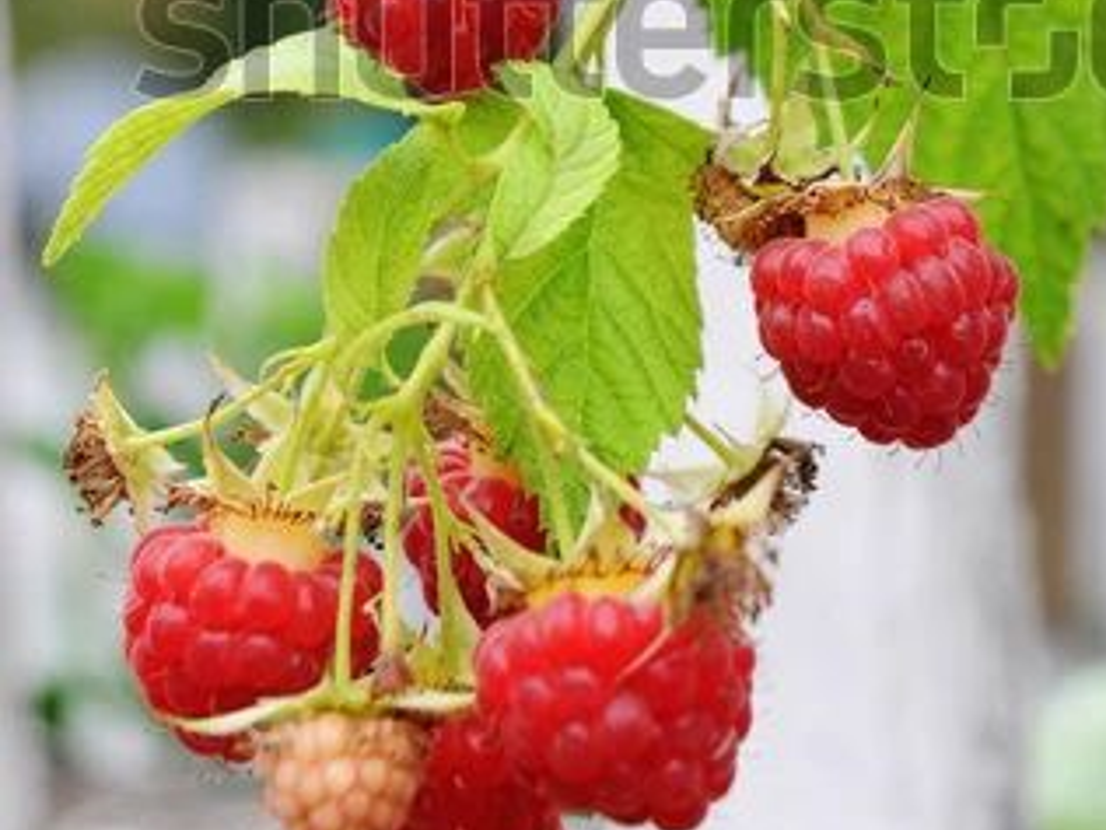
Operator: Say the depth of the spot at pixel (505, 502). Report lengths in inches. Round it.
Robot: 13
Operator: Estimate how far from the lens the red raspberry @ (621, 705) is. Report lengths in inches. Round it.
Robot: 12
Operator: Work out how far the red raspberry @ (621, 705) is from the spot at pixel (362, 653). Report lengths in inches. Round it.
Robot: 1
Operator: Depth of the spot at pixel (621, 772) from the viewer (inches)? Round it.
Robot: 12
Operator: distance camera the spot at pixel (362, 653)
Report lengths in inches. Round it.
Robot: 13
